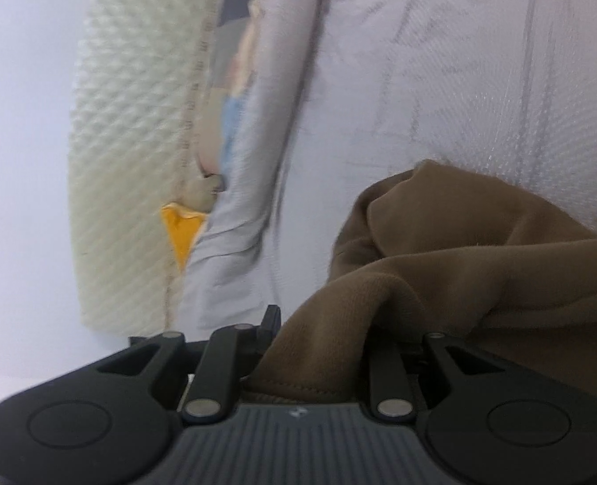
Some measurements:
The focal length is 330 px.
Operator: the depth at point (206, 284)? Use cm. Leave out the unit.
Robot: 72.2
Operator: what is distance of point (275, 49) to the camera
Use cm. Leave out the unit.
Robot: 44.4
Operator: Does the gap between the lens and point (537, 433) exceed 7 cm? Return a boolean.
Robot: false
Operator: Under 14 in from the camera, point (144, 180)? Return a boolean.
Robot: false
